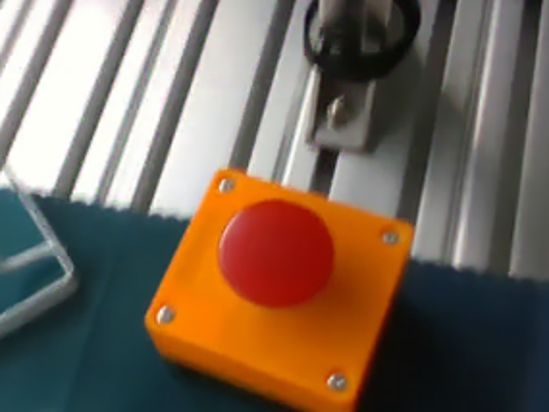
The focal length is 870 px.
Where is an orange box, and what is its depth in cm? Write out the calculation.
Location: (286, 351)
Edge pixels: (174, 257), (380, 328)
Size in pixels = √((380 - 174)² + (328 - 257)²) = 218 px
Real size ≈ 7.8 cm
Distance from the camera = focal length · real size / size in pixels = 870 · 7.8 / 218 = 31.1 cm
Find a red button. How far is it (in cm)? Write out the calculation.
Location: (278, 249)
Edge pixels: (218, 254), (332, 254)
Size in pixels = 332 - 218 = 114 px
Real size ≈ 3.8 cm
Distance from the camera = focal length · real size / size in pixels = 870 · 3.8 / 114 = 29.0 cm
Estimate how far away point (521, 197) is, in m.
0.384
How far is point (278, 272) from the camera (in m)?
0.290
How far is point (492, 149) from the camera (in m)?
0.398
